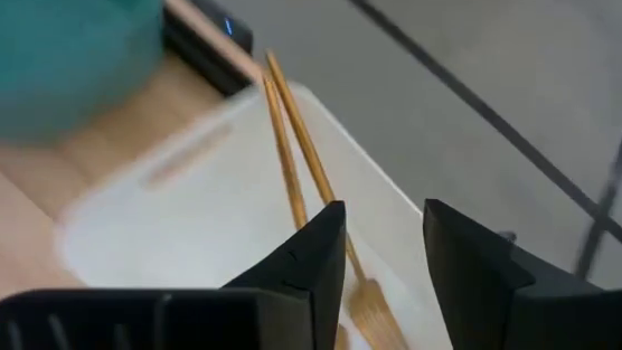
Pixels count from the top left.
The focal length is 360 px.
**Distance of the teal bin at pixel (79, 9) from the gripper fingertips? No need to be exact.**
294 mm.

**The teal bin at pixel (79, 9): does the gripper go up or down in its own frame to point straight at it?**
Up.

